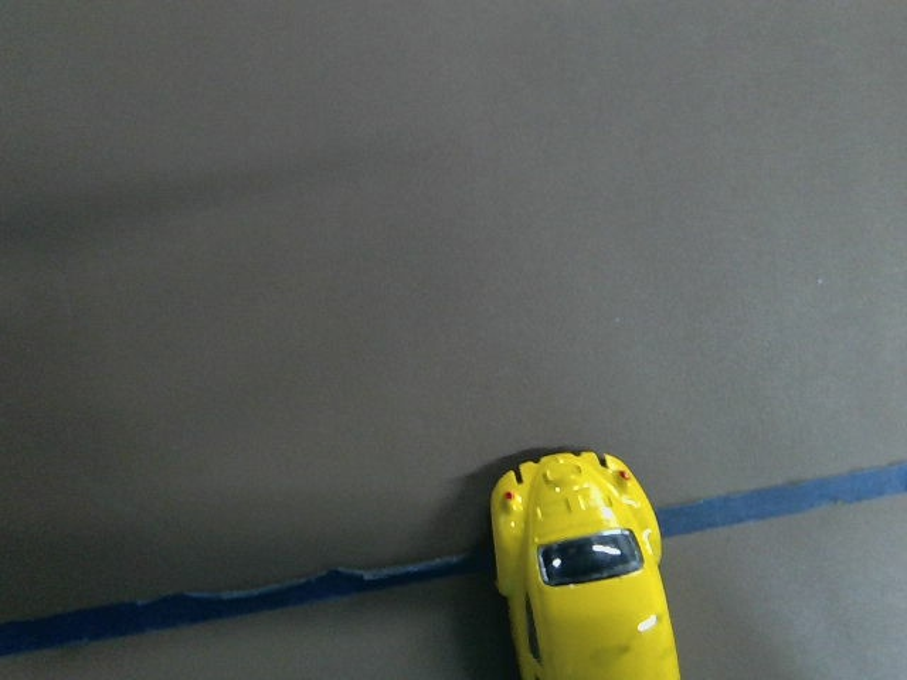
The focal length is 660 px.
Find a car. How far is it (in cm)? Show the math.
Position in the image: (574, 523)
Edges: (496, 582), (659, 560)
Apparent size = √((659 - 496)² + (582 - 560)²) = 164 px
Actual size ≈ 4.3 cm
Depth = focal length · actual size / apparent size = 660 · 4.3 / 164 = 17.3 cm
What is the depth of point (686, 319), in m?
0.20
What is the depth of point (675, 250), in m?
0.20
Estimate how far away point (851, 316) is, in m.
0.20
